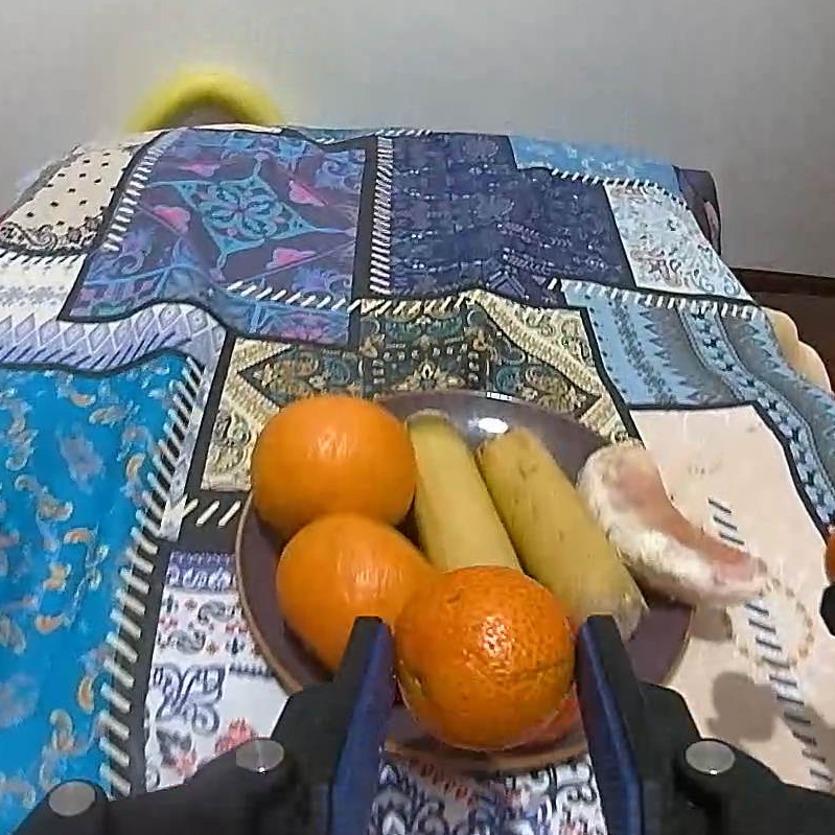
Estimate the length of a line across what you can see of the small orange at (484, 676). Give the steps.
Physical size ≈ 3.5 cm
Edge pixels: (484, 565), (484, 750)
Apparent size = 750 - 565 = 185 px
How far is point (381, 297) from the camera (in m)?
0.417
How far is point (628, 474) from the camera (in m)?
0.296
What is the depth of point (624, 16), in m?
1.127
